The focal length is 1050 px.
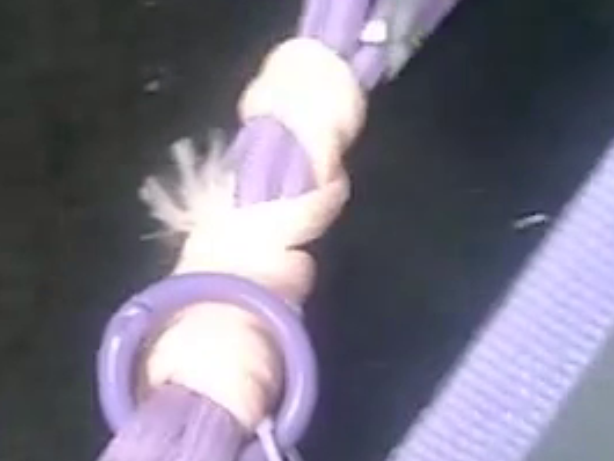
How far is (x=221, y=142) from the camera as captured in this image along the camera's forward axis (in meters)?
0.147

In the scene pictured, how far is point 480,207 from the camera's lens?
147 mm

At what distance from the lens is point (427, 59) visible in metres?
0.151

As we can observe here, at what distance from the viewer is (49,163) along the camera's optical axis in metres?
0.145

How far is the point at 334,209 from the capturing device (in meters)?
0.132

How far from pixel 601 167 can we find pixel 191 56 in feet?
0.187

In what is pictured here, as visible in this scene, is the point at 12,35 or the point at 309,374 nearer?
the point at 309,374

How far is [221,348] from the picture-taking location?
0.123 m

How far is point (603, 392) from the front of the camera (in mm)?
141

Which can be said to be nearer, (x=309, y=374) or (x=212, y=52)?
(x=309, y=374)

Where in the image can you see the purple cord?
(286,144)

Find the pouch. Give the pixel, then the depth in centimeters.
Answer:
(596, 281), 13.5 centimeters

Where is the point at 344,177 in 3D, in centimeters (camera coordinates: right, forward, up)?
(0.5, 13.3, 0.7)

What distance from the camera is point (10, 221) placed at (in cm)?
14.4

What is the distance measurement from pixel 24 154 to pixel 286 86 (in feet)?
0.129

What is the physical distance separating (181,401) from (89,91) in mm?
50

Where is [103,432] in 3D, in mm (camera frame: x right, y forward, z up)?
(-28, 140, -27)

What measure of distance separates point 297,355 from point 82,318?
3.5cm
